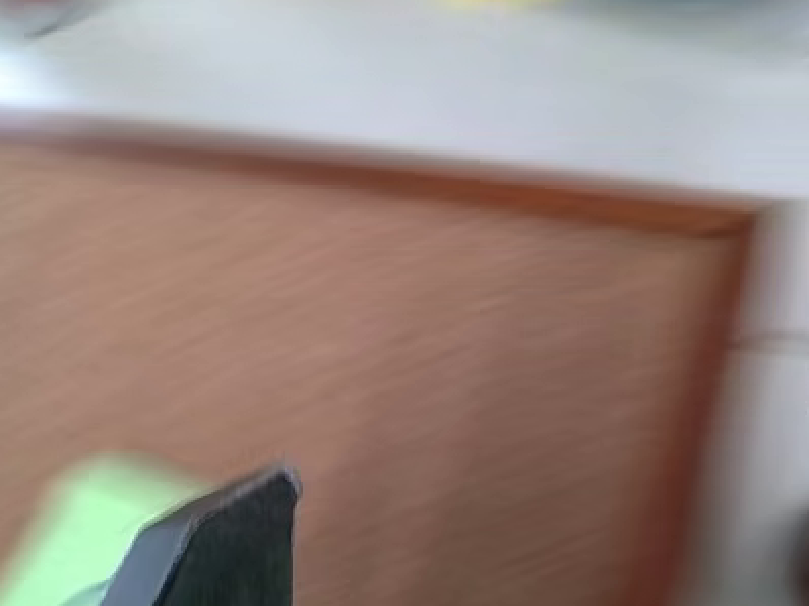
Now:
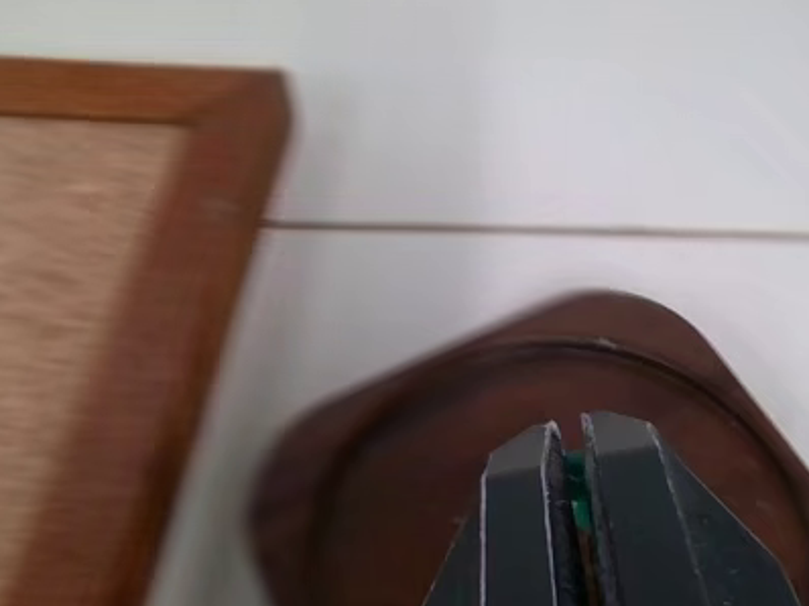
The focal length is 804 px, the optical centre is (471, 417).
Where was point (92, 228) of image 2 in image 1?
[642, 320]
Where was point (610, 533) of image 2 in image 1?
on the gripper
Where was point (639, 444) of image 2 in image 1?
on the gripper
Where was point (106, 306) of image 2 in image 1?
[658, 384]
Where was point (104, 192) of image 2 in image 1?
[649, 292]
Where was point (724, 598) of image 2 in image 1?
on the gripper
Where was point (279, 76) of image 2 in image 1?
[786, 209]
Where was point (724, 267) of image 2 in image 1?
out of view
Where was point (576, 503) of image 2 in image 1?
on the gripper
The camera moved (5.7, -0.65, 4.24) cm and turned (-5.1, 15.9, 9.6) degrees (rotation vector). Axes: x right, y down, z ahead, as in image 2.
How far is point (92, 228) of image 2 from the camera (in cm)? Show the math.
Same point in image 1: (642, 320)
Lens distortion: small
Without the rotation = (642, 320) rotated by (5.1, -15.9, -9.6) degrees = (394, 240)
Disparity in x = 394 - 92 = 302 px
Pixels from centre = 394 - 471 = -77 px
Depth = (focal length * move right - pixels from centre * move ahead) / disparity = (804 * 5.7 - (-77) * 4.24) / 302 = (4582.8 - (-326.48)) / 302 = 4909.28 / 302 = 16.3 cm
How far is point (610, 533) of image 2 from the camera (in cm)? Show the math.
Same point in image 1: it moves with the camera, so can't triangulate
Depth: about 7.2 cm
